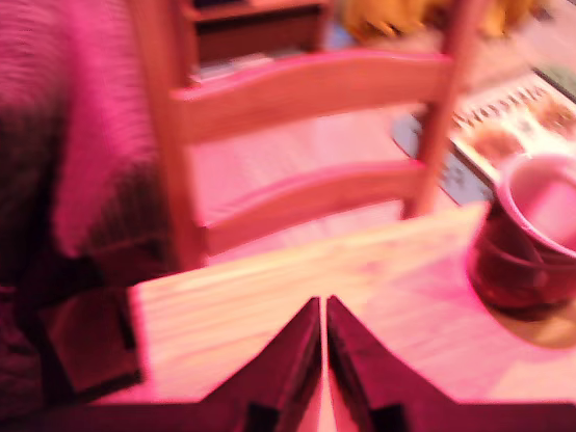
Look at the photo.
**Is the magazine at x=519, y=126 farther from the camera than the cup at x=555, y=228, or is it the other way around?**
the magazine

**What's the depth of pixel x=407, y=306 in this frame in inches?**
11.7 inches

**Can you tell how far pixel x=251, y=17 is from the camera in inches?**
46.6 inches

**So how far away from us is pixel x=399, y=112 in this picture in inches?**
61.6 inches

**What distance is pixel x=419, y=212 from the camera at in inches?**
23.2 inches

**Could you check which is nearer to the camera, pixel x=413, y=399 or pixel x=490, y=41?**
pixel x=413, y=399

